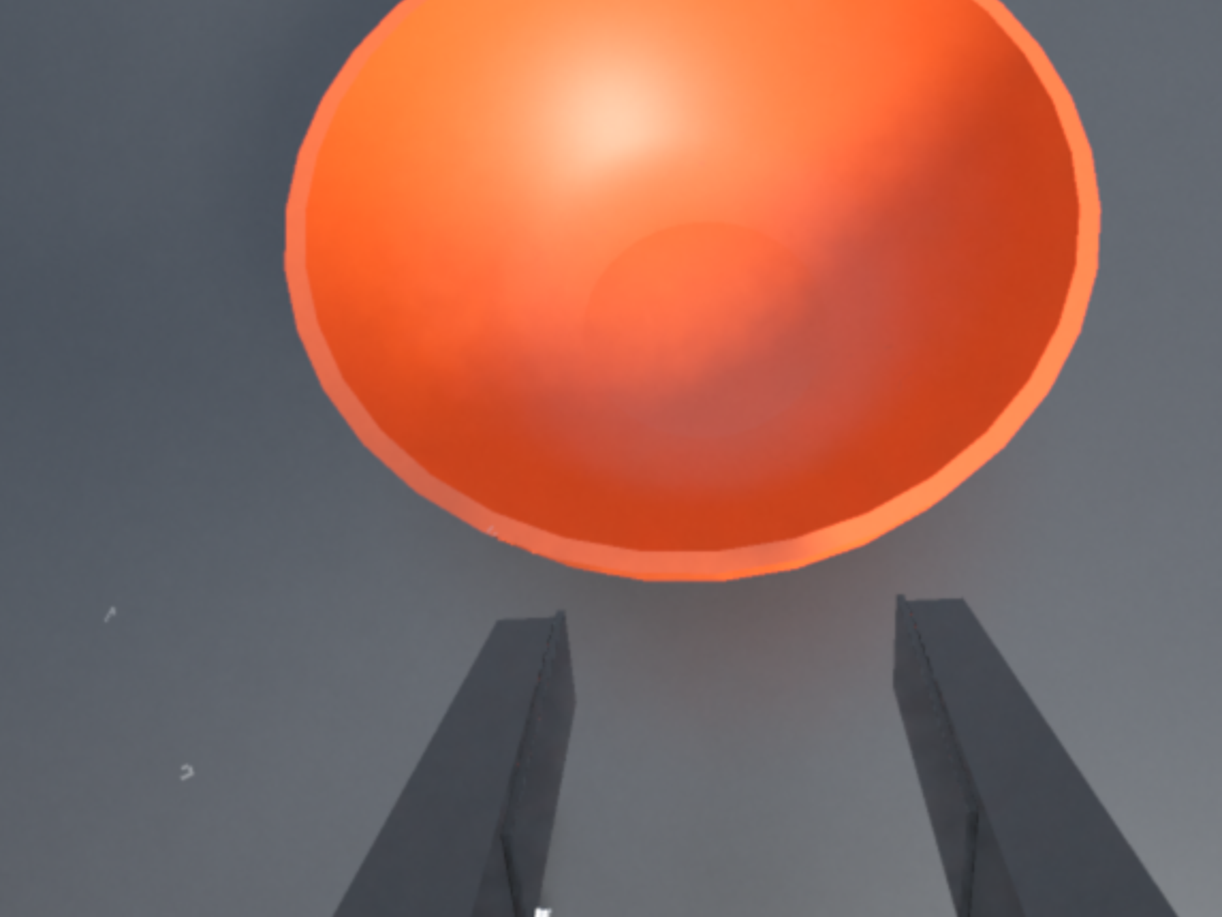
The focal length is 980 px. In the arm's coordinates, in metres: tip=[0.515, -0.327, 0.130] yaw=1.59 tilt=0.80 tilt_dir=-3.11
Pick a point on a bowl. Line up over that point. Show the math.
Bowl: pixel (693, 242)
Where the gripper would land if lowered vertically: (741, 721)
Error right in the image ≈ -0.005 m
Error up in the image ≈ 0.096 m
Image right, in the arm's axes = (cos(yaw), sin(yaw)) = (cos(1.59), sin(1.59)) = (-0.019, 1.000)
Image up, in the arm's axes = (-sin(yaw), cos(yaw)) = (-1.000, -0.019)
Move = error right × image right + error up × image up = -0.005 × (-0.019, 1.000) + 0.096 × (-1.000, -0.019) = (-0.096, -0.007) m
Target = tip + move = (0.515, -0.327) + (-0.096, -0.007) = (0.419, -0.334) m
Length of the move = √((-0.096)² + (-0.007)²) = 0.096 m
Lined up already (within 0.02 m)? 0.096 ≥ 0.02, so no
